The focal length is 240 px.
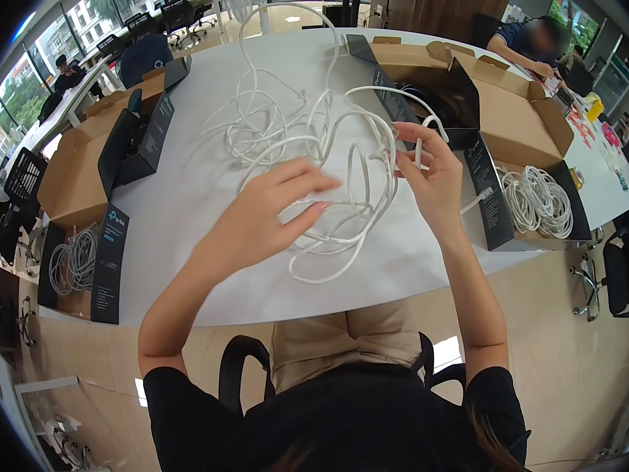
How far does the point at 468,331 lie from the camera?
0.936ft

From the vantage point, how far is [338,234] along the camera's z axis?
374 mm

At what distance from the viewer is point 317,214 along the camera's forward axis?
0.226m

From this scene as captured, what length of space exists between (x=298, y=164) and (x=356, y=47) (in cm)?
64.2

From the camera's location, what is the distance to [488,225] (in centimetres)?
35.7

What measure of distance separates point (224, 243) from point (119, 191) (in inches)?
19.28

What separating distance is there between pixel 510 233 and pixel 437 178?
20.5 cm

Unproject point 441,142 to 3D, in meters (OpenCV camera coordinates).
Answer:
(0.132, -0.098, 0.213)

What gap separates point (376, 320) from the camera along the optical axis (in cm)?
51.8

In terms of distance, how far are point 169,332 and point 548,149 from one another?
863 millimetres

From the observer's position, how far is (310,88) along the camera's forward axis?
0.506m

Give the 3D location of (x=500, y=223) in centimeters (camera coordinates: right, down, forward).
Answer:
(31.8, -2.2, 32.3)

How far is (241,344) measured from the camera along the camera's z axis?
47.9 centimetres

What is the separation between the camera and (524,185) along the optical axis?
1.128ft

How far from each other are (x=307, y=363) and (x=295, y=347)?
44 mm

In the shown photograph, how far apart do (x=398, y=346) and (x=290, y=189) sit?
455 mm

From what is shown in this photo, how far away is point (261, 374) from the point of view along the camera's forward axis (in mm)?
579

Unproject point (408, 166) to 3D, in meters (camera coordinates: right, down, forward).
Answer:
(0.103, -0.077, 0.243)
